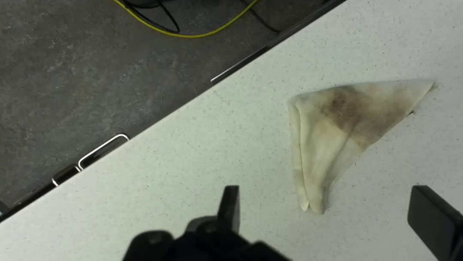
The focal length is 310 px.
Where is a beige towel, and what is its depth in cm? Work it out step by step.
Position in the image: (338, 120)
Endpoints: (307, 92), (369, 146)
Size in pixels = √((369 − 307)² + (146 − 92)²) = 82 px
True size ≈ 12.9 cm
Depth = focal length × true size / size in pixels = 310 × 12.9 / 82 = 48.8 cm
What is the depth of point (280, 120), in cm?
47.4
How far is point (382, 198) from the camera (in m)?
0.53
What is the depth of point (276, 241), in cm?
53.4
